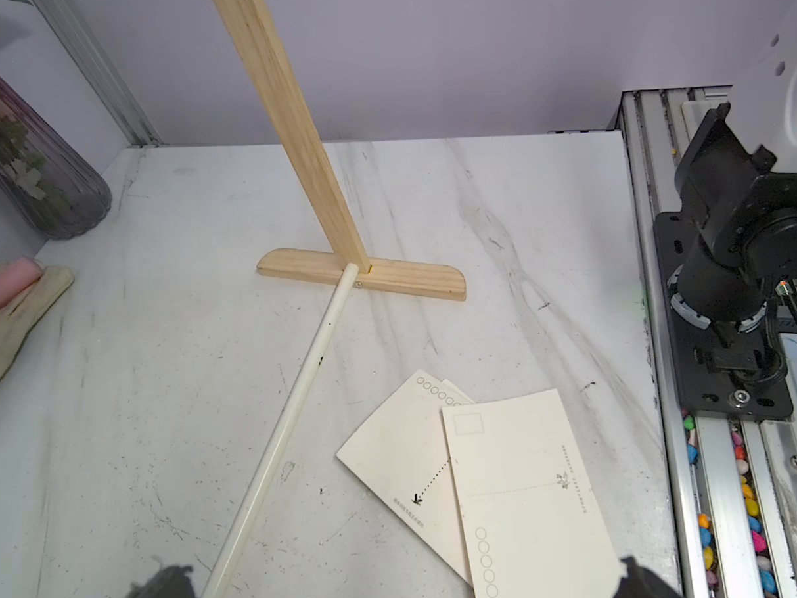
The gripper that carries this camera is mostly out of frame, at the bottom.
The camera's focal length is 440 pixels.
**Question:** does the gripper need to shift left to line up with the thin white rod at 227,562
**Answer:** Yes

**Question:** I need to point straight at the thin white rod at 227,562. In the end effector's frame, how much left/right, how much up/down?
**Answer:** 12.7 cm left, then 17.7 cm down

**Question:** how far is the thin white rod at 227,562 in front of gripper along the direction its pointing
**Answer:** ~14.5 cm

